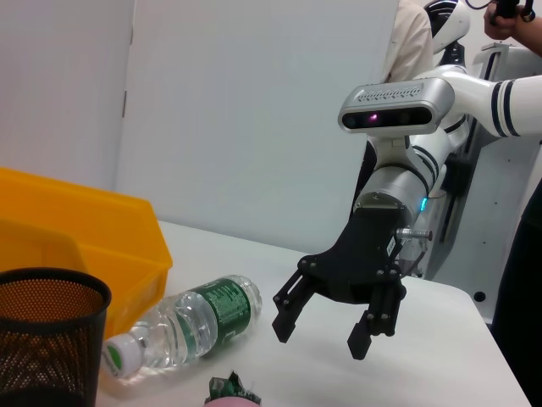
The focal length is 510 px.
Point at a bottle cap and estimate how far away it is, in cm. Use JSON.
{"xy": [121, 351], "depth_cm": 39.8}
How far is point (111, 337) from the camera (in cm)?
40.8
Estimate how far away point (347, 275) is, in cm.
41.5
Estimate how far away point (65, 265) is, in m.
0.403
